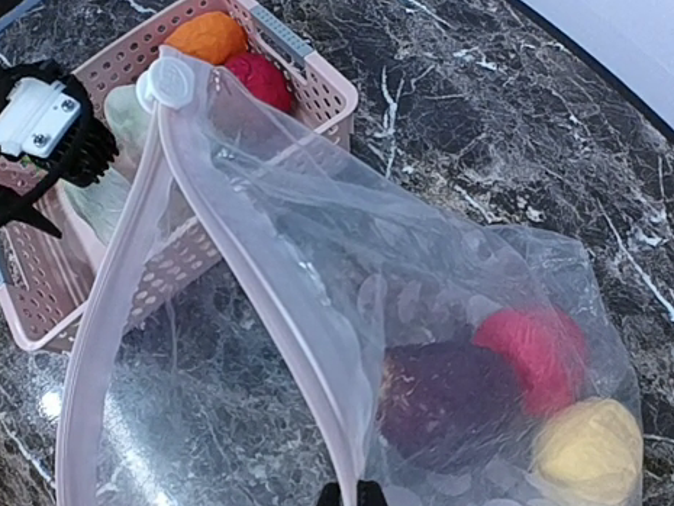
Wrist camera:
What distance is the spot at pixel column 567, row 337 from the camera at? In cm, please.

Around 32.1 centimetres.

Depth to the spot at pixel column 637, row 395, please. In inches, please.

The depth is 12.4 inches.

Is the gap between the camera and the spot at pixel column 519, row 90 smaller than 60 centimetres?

yep

